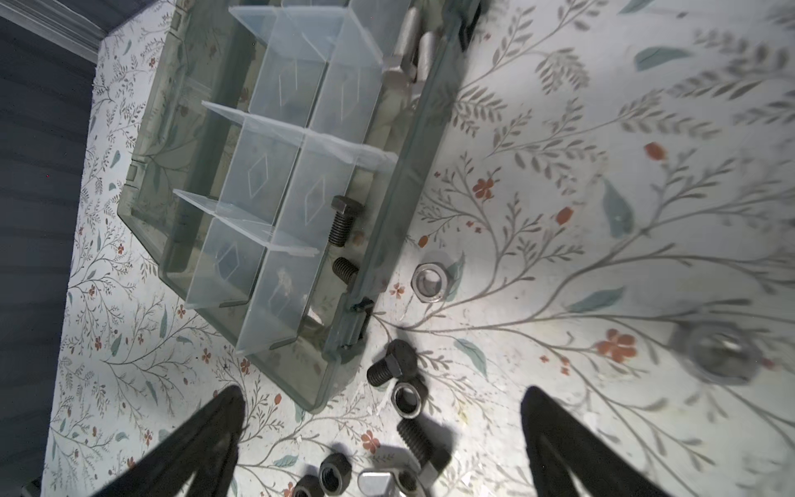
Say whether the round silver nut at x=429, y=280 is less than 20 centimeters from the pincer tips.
Yes
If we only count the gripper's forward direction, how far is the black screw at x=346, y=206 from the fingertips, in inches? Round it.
5 inches
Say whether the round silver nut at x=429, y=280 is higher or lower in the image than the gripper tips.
Higher
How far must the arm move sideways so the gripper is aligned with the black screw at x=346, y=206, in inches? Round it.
Left by 1 inch
